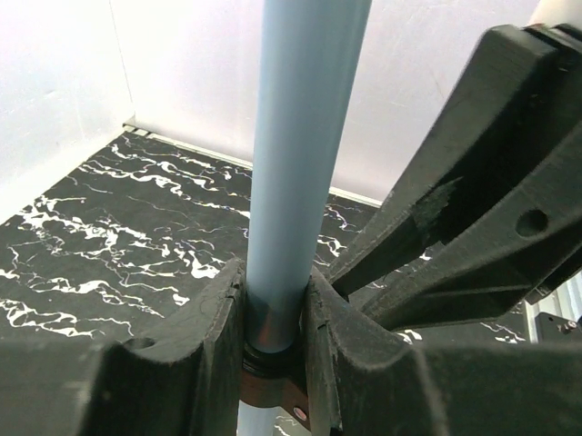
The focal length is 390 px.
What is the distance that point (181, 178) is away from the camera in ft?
2.115

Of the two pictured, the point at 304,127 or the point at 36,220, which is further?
the point at 36,220

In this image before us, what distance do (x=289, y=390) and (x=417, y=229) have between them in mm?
79

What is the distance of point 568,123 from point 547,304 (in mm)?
518

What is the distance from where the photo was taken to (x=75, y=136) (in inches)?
25.23

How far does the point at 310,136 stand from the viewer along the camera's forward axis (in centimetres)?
8.0

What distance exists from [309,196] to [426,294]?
6.9 cm

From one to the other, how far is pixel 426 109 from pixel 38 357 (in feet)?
2.012

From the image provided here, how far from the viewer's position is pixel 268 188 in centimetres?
9.0

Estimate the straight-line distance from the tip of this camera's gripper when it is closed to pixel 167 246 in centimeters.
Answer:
41.8

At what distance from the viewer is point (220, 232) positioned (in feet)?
1.858

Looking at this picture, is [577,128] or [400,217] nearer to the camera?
[577,128]

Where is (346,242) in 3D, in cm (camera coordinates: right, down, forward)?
(8.2, 3.6, 58.2)

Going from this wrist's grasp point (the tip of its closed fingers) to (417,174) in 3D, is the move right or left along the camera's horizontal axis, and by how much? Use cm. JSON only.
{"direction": "right", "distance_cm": 5.3}

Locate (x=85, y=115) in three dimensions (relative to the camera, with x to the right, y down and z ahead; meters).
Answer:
(-0.347, -0.173, 0.653)

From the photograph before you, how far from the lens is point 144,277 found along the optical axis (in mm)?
492

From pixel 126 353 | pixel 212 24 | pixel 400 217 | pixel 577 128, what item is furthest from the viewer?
pixel 212 24

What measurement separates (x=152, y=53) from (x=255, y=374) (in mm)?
680

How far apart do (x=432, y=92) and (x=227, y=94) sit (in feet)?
1.076

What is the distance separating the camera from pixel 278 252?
0.327 ft

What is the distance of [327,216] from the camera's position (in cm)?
61.8

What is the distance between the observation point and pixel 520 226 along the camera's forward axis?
0.124m

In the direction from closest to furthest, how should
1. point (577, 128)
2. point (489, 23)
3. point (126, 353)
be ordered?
point (126, 353), point (577, 128), point (489, 23)

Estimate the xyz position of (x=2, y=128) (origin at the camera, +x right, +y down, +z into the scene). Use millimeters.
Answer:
(-392, -122, 518)

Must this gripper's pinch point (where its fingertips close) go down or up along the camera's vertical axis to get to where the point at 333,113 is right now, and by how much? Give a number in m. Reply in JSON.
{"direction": "up", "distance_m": 0.040}

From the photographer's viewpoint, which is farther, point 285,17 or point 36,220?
point 36,220

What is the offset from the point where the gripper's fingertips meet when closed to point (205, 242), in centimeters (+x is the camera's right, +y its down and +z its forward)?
(-11.3, 1.5, 39.9)
